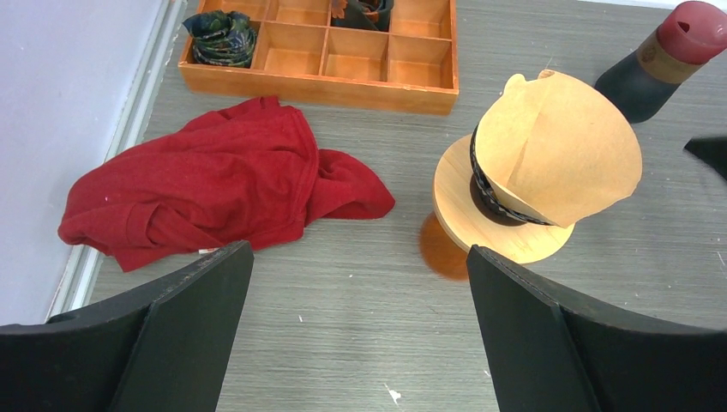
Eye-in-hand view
Q1. Work out which of the black dripper located at (485, 190) and pixel (136, 124) is closer to the camera.
A1. black dripper located at (485, 190)

Q2. What's the depth of pixel (251, 21) in this frame? Give it in cm. Just the number.
A2. 47.2

Q3. Say the depth of the filter located at (557, 150). Give it in cm. Just the number.
A3. 27.2

Q4. Please tell me whether pixel (392, 231) or pixel (555, 155) is farther from the camera.
A4. pixel (392, 231)

